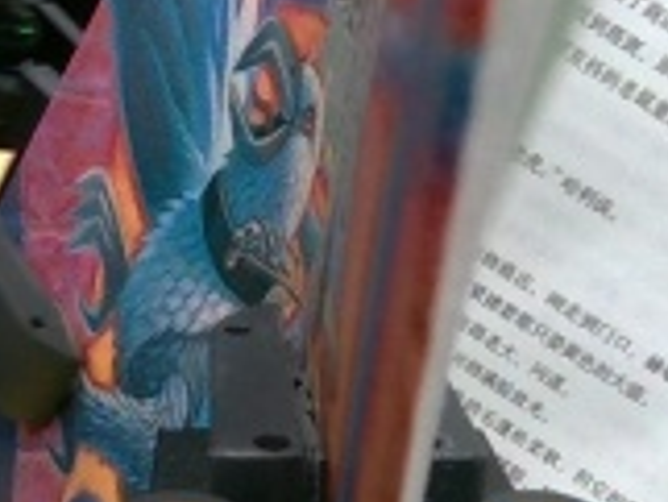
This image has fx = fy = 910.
farther target (the surface at [47, 321], the surface at [263, 487]): the surface at [47, 321]
distance from the surface at [441, 499] to the surface at [35, 271]: 126 mm
camera-to-surface at [35, 271] distance: 179 mm
the surface at [317, 491] distance from lens: 80 mm
the surface at [441, 499] observed depth: 76 mm
the surface at [22, 118] depth (from camera): 230 mm
the surface at [109, 18] depth: 165 mm
